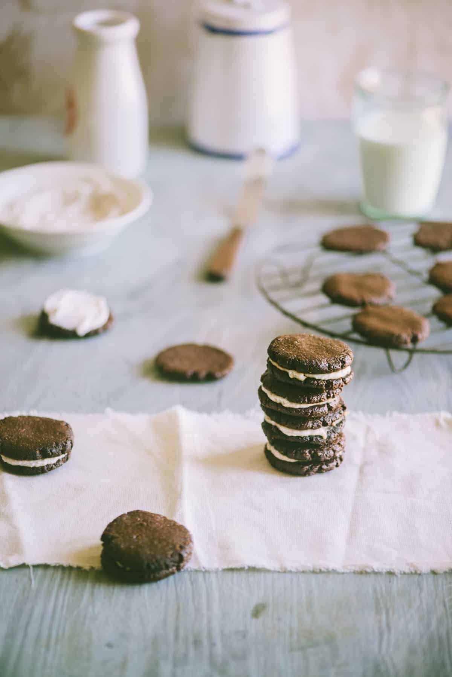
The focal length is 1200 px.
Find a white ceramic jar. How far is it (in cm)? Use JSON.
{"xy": [107, 95], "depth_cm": 104.7}
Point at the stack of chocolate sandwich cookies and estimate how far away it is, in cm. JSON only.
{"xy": [305, 403], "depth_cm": 72.2}
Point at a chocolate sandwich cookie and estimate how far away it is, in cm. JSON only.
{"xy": [145, 547], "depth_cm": 68.0}
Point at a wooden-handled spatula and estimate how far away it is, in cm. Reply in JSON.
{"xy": [242, 214], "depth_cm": 103.6}
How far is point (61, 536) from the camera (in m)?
0.703
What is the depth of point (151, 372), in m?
0.842
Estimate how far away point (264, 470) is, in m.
0.752
